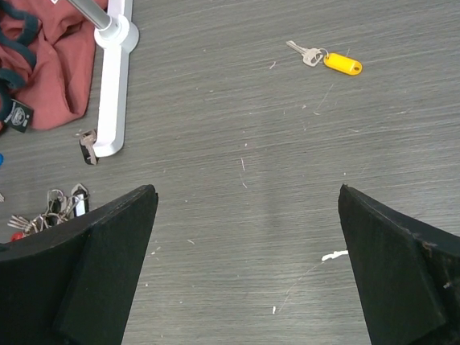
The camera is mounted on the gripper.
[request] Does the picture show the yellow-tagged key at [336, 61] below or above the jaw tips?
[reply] above
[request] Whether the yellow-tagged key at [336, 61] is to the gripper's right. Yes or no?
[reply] yes
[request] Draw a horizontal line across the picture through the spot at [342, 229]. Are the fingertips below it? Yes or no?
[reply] no
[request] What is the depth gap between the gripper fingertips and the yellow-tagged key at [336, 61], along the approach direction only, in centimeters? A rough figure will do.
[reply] around 26 cm
